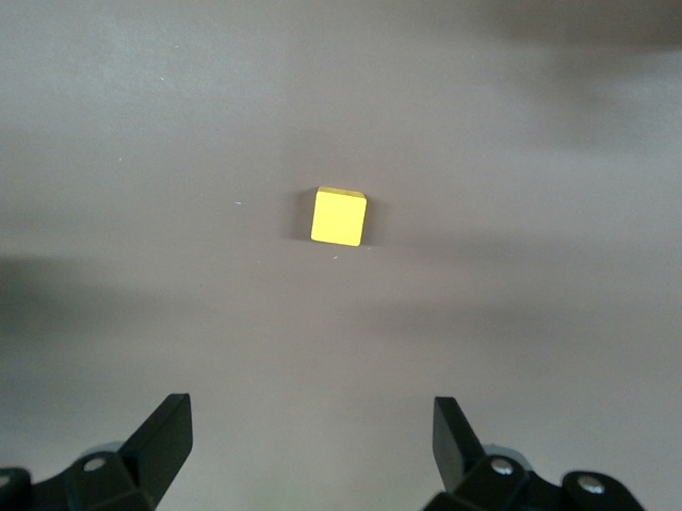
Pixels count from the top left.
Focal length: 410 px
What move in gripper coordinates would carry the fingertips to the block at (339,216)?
0.9 centimetres right / 7.1 centimetres up / 25.3 centimetres forward
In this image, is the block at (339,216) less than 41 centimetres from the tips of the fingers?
yes
